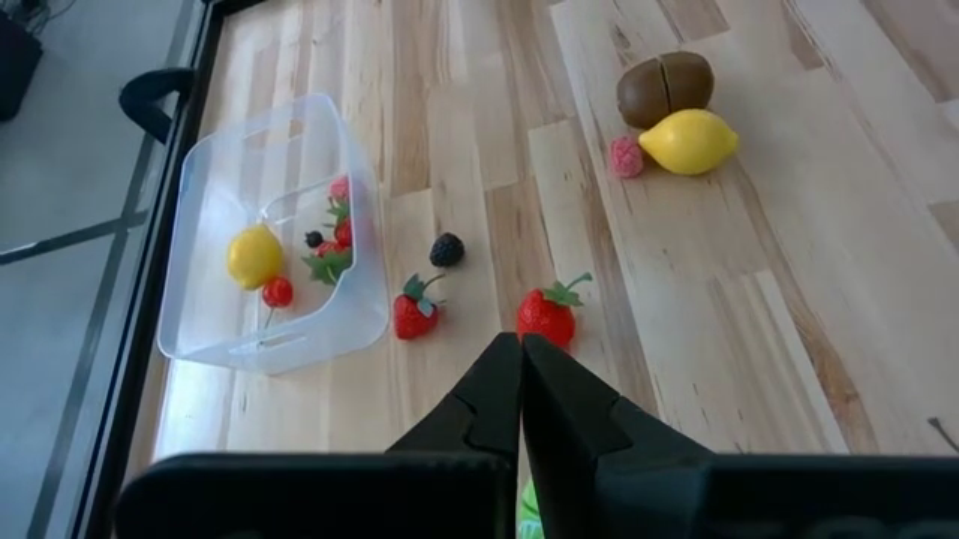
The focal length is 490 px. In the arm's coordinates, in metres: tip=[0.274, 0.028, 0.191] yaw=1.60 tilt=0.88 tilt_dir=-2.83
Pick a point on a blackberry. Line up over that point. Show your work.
Blackberry: at (445, 249)
Where the gripper would land: (610, 460)
Offset right in the picture ≈ -0.097 m
Offset up in the picture ≈ 0.144 m
Picture right, in the arm's axes = (cos(yaw), sin(yaw)) = (cos(1.60), sin(1.60)) = (-0.029, 1.000)
Picture up, in the arm's axes = (-sin(yaw), cos(yaw)) = (-1.000, -0.029)
Move = offset right × picture right + offset up × picture up = -0.097 × (-0.029, 1.000) + 0.144 × (-1.000, -0.029) = (-0.141, -0.101) m
New position = tip + move = (0.274, 0.028) + (-0.141, -0.101) = (0.133, -0.073) m
Length of the move = √((-0.141)² + (-0.101)²) = 0.173 m
Already lined up (within 0.02 m)? 0.173 ≥ 0.02, so no
